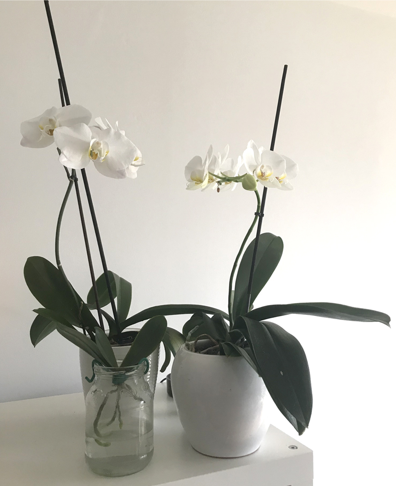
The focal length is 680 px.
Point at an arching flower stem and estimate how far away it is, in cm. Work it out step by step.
Location: (239, 257)
Endpoints: (230, 328), (258, 192)
Size in pixels = sqrt((258 - 230)^2 + (328 - 192)^2) = 139 px
Actual size: about 21.0 cm
Depth = focal length * actual size / size in pixels = 680 * 21.0 / 139 = 102.7 cm
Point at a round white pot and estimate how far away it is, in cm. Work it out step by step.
Location: (220, 403)
Endpoints: (182, 346), (252, 451)
Size in pixels = sqrt((252 - 182)^2 + (451 - 346)^2) = 126 px
Actual size: about 18.0 cm
Depth = focal length * actual size / size in pixels = 680 * 18.0 / 126 = 97.1 cm
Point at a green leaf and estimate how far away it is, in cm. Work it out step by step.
Location: (320, 312)
Endpoints: (249, 312), (389, 315)
Size in pixels = sqrt((389 - 249)^2 + (315 - 312)^2) = 140 px
Actual size: about 19.6 cm
Depth = focal length * actual size / size in pixels = 680 * 19.6 / 140 = 95.2 cm
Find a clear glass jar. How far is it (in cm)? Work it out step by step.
Location: (119, 420)
Endpoints: (115, 475), (122, 368)
Size in pixels = sqrt((122 - 115)^2 + (475 - 368)^2) = 107 px
Actual size: about 15.0 cm
Depth = focal length * actual size / size in pixels = 680 * 15.0 / 107 = 95.3 cm
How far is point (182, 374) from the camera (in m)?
0.99
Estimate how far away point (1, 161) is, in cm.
133.7
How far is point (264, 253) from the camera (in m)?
1.11
